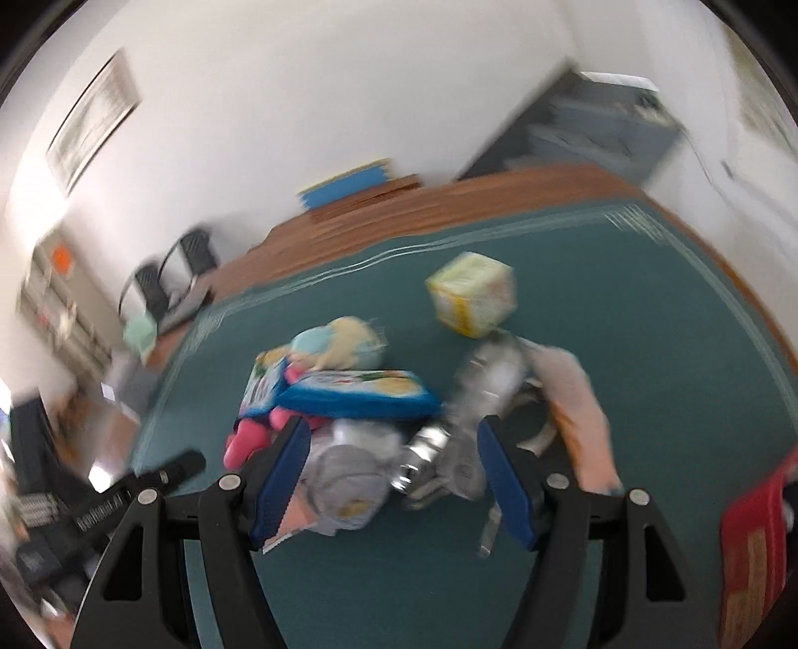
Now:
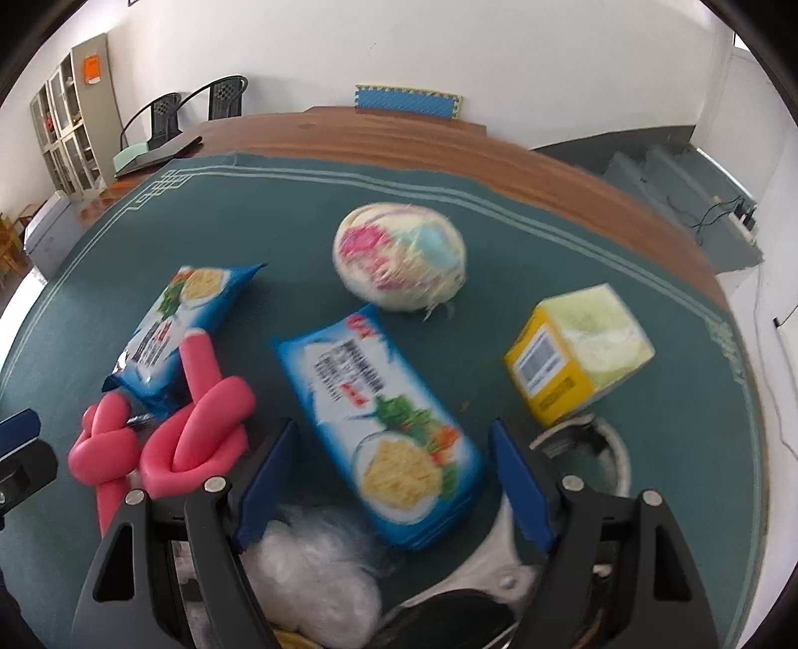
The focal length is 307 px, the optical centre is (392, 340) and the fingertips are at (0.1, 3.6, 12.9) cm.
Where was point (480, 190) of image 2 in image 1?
[409, 240]
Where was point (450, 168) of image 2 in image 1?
[386, 235]
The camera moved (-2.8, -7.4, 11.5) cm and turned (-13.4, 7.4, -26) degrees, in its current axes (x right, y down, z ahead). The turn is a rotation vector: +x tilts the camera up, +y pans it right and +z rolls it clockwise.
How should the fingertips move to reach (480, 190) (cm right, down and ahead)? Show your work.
Match in image 1: (409, 240)
Lens distortion: too large to triangulate
Estimated depth ~ 23.8 cm
Right of the camera ~ 7.7 cm
Down from the camera ~ -13.1 cm
From the fingertips = (right, down, depth) - fingertips = (7.7, -13.1, 23.8) - (0.1, 3.6, 12.9) = (7.6, -16.7, 10.9) cm
Between the fingers? no
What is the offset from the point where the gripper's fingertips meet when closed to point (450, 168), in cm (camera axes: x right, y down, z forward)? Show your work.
Match in image 1: (386, 235)
Lens distortion: too large to triangulate
Estimated depth ~ 26.4 cm
Right of the camera ~ 5.7 cm
Down from the camera ~ -17.0 cm
From the fingertips = (right, down, depth) - fingertips = (5.7, -17.0, 26.4) - (0.1, 3.6, 12.9) = (5.6, -20.6, 13.5) cm
Between the fingers? no
